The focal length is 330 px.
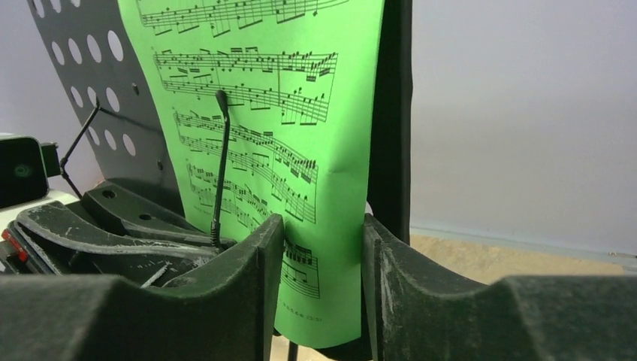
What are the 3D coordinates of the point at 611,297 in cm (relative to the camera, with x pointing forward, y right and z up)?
(3.3, 3.0, -1.1)

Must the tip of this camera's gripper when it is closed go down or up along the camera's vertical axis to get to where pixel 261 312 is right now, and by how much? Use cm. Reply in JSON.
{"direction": "down", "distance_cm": 2.4}

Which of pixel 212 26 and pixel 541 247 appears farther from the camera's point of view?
pixel 541 247

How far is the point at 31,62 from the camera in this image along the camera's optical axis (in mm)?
732

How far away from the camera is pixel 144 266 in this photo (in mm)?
178

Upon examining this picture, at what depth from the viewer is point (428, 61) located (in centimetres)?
54.1

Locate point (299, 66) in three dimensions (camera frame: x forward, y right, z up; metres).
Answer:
(0.132, -0.010, 0.048)

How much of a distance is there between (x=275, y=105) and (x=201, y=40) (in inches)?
2.66

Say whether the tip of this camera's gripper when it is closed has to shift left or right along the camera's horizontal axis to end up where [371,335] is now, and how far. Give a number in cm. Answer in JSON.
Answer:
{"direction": "right", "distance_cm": 1.9}

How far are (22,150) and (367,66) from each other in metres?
0.224

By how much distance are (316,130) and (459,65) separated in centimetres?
48.5

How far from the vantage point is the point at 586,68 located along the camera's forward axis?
17.73 inches

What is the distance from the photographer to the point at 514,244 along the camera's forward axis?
683 millimetres

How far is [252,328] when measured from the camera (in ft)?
0.295

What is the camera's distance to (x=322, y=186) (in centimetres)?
12.8

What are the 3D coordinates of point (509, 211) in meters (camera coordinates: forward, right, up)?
(0.656, 0.374, -0.052)

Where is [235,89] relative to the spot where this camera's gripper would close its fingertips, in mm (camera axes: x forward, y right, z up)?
(23, -46, 66)

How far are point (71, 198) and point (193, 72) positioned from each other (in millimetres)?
125

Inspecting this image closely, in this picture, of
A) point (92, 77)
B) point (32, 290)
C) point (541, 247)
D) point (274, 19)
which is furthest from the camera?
point (541, 247)

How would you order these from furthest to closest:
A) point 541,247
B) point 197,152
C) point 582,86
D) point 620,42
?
point 541,247, point 582,86, point 620,42, point 197,152

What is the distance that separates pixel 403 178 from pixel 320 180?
0.142 ft

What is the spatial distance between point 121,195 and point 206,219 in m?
0.059

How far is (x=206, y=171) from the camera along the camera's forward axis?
220 millimetres

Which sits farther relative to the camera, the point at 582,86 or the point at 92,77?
the point at 582,86

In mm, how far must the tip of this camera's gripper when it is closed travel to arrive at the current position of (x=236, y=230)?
87

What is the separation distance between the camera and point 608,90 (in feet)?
1.492

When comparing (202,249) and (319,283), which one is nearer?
(319,283)
